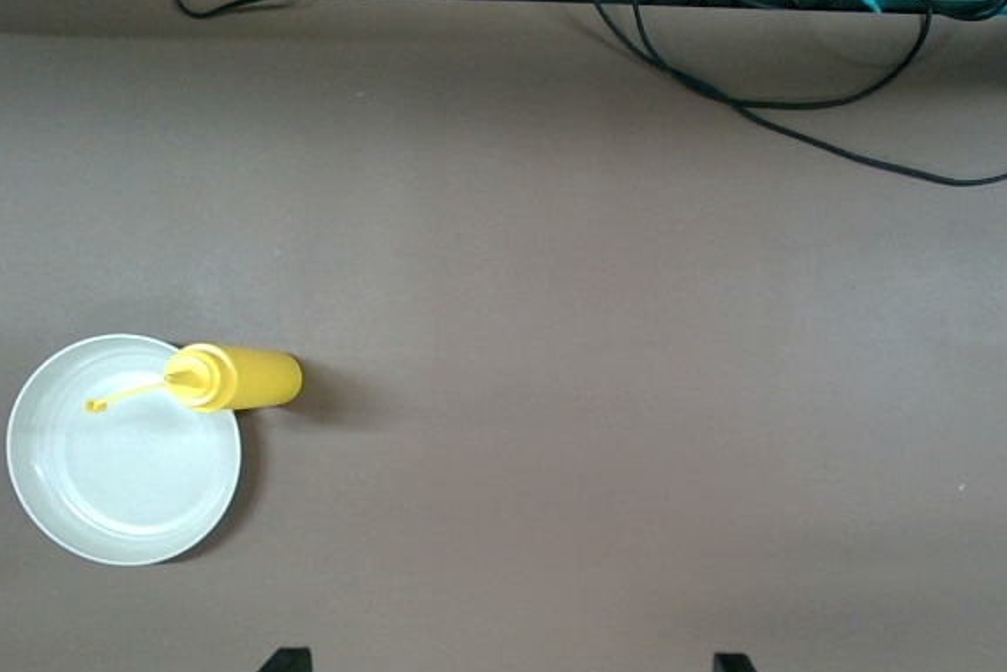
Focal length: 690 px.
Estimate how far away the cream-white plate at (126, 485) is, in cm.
58.4
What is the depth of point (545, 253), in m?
0.600
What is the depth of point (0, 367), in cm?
60.0
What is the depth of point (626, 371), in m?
0.607
